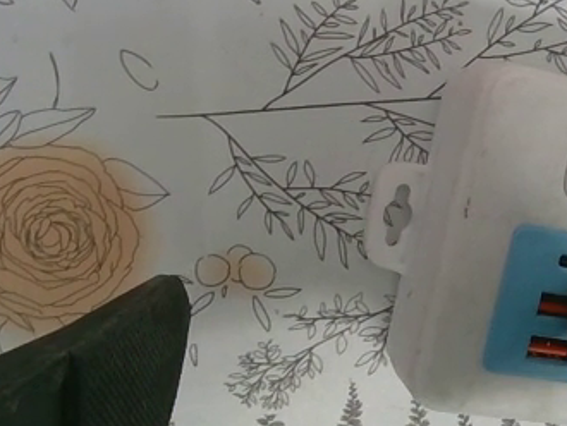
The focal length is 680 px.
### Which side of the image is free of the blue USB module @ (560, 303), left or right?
left

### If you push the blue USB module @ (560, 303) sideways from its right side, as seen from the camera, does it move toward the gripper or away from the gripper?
toward the gripper

